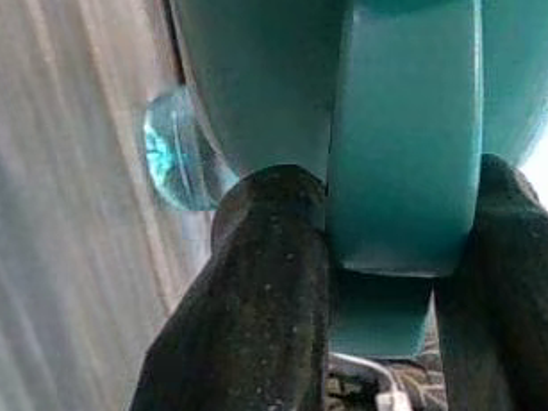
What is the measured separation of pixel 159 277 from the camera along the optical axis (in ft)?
1.130

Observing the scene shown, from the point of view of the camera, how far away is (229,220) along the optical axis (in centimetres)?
8.1

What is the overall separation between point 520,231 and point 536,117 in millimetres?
49

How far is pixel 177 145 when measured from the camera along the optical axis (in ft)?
1.208

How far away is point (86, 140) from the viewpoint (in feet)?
0.860

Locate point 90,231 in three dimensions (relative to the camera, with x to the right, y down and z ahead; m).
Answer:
(-0.062, 0.008, 0.250)

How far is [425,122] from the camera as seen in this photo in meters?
0.075

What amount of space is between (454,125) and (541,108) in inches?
1.79

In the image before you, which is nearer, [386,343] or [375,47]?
[375,47]

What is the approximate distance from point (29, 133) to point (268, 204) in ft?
0.488

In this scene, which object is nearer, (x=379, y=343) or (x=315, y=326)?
(x=315, y=326)

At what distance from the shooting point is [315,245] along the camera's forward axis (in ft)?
0.248

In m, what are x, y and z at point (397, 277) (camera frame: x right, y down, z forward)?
(0.014, 0.008, 0.085)

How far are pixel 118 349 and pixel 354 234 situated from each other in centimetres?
20.0

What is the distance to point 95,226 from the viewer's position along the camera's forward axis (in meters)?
0.256

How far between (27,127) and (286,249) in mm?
156

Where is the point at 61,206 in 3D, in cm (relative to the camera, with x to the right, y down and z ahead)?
(-6.5, 0.0, 22.7)

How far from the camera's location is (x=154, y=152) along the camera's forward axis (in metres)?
0.367

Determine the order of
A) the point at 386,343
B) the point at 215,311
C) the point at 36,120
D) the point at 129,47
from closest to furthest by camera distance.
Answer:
the point at 215,311 → the point at 386,343 → the point at 36,120 → the point at 129,47

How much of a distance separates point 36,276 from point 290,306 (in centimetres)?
14.6

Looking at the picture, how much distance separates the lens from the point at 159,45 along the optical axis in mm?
440

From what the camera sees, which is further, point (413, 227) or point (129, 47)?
point (129, 47)

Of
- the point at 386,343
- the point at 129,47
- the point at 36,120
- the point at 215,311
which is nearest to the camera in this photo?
the point at 215,311
